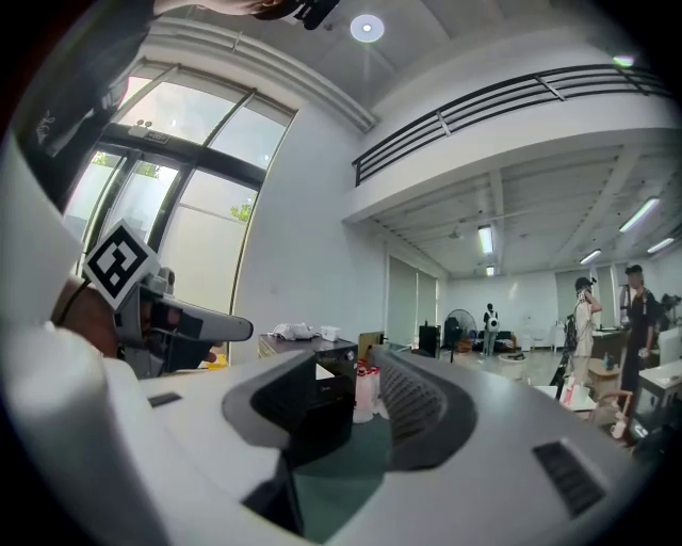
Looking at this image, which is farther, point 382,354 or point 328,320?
point 328,320

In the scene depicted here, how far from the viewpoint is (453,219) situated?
2.36m

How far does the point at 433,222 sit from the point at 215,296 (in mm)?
3342

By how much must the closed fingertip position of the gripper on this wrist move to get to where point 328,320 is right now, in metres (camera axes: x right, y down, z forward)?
(-0.231, 0.582, 1.911)

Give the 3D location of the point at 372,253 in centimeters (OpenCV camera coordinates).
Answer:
(45.4, -32.6, 284.9)

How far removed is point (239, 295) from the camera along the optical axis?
4.415ft

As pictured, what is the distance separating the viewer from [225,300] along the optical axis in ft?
4.84

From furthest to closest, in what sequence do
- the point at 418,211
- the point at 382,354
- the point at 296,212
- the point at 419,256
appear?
1. the point at 419,256
2. the point at 418,211
3. the point at 296,212
4. the point at 382,354

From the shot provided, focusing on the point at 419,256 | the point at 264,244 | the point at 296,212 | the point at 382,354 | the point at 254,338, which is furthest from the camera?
the point at 419,256

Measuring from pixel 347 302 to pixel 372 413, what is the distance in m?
1.42

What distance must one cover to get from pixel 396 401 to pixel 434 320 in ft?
19.55

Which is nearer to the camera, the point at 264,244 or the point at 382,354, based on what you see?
the point at 382,354

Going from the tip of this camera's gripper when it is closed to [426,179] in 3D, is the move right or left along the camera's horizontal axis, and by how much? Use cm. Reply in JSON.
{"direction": "right", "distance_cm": 79.9}

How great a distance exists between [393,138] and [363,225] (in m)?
1.52

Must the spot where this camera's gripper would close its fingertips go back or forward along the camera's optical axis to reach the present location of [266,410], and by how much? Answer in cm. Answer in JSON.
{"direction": "back", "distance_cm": 4.8}

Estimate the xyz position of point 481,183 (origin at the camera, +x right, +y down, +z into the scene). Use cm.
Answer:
(162.9, -106.5, 147.2)

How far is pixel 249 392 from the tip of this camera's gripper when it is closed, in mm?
64

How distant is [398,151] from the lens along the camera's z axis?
6.444 feet

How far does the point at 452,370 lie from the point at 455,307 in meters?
6.11

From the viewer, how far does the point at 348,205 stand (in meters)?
2.29

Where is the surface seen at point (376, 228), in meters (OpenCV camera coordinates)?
(0.537, -0.778, 2.846)

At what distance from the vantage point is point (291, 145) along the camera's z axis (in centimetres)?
189.1

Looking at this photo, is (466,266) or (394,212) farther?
(466,266)

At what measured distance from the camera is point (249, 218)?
5.510 ft

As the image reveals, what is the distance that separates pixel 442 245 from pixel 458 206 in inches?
64.71

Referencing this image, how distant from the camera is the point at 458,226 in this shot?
2.56 meters

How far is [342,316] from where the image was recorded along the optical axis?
7.170 feet
